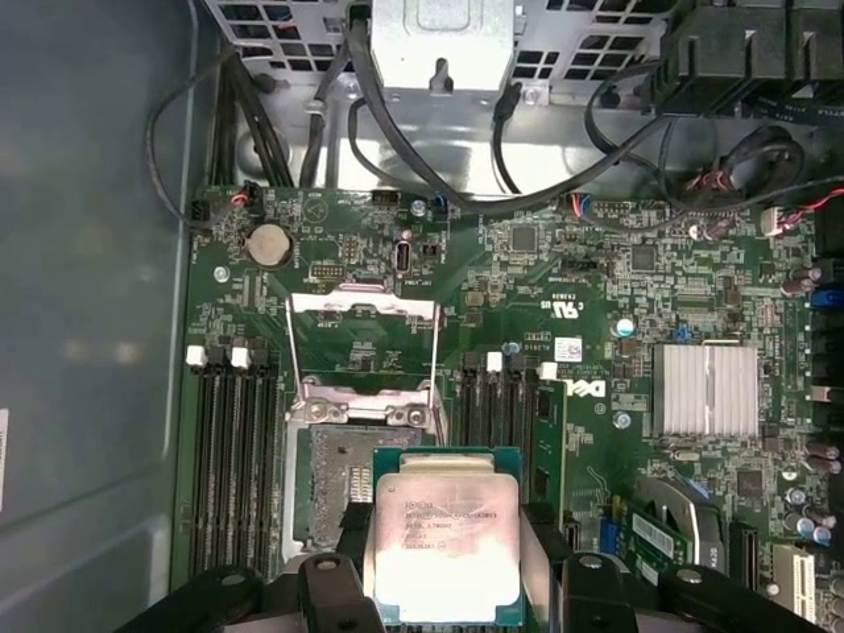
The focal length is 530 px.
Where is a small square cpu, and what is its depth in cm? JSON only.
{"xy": [446, 511], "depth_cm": 15.4}
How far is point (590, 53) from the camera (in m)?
0.241
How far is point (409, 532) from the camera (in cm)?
15.3
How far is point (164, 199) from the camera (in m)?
0.222
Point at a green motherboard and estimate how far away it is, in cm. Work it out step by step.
Location: (537, 332)
Edge pixels: (182, 388), (805, 378)
Size in pixels = sqrt((805 - 182)^2 + (388 - 378)^2) = 623 px
Real size ≈ 29.7 cm
Depth = focal length * real size / size in pixels = 530 * 29.7 / 623 = 25.3 cm
